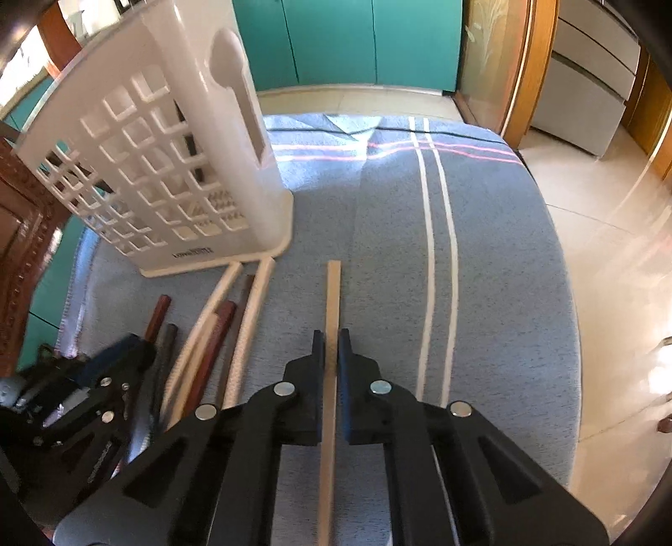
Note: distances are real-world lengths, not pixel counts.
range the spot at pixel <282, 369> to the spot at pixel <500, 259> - 13.8 centimetres
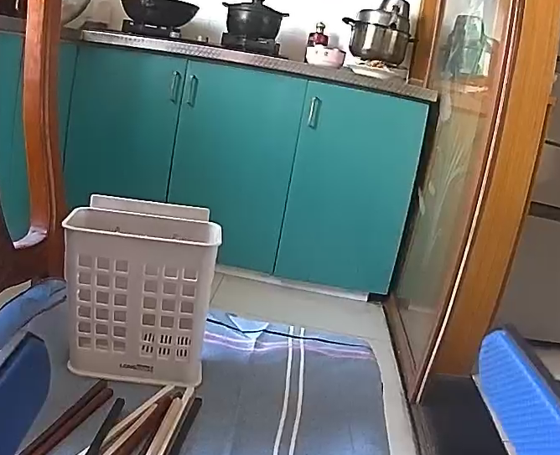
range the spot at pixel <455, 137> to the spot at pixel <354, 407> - 106.1 centimetres
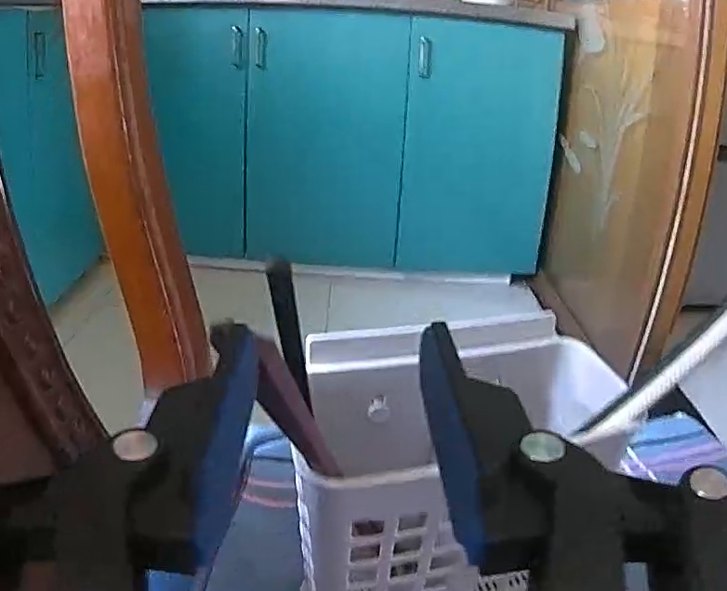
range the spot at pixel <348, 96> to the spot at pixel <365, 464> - 123.2 centimetres
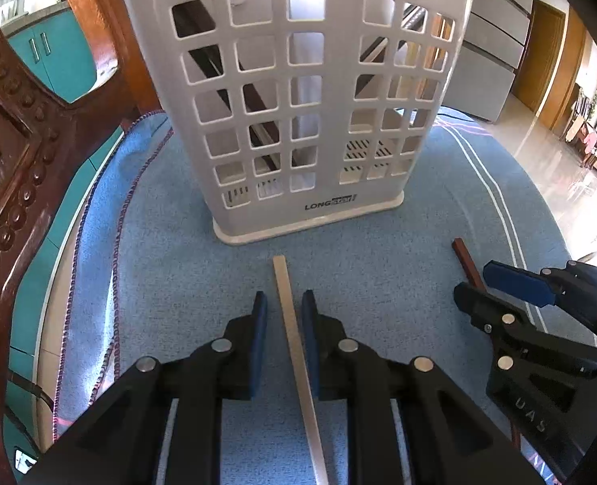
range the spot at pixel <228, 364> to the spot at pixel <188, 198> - 12.5 centimetres
